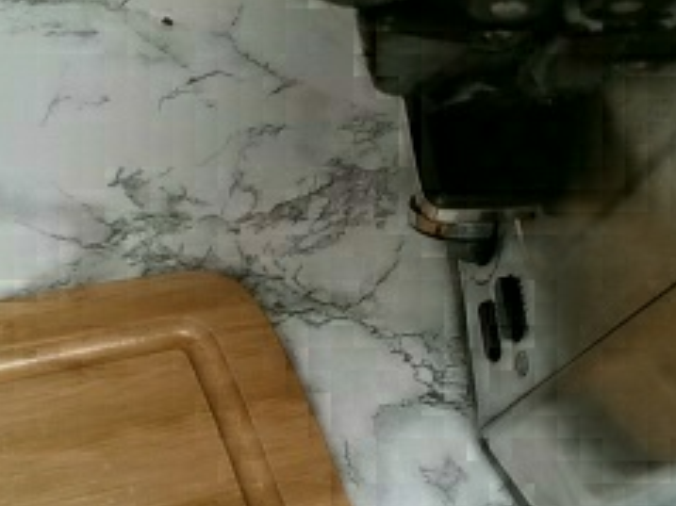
Tell me the distance from the viewpoint to the spot at (49, 334). [cm]
=> about 23.4 centimetres
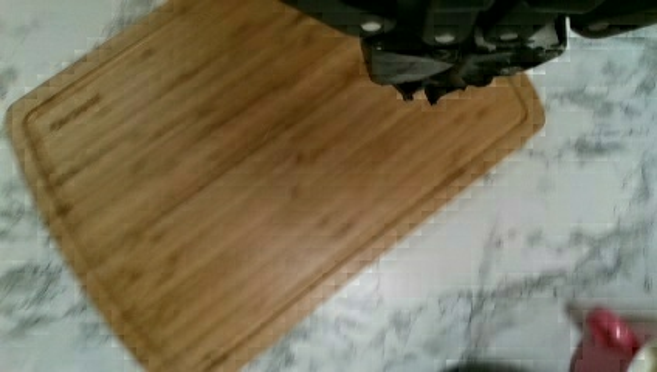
Tell me the distance from the viewpoint to the spot at (141, 202). [cm]
=> about 40.5 centimetres
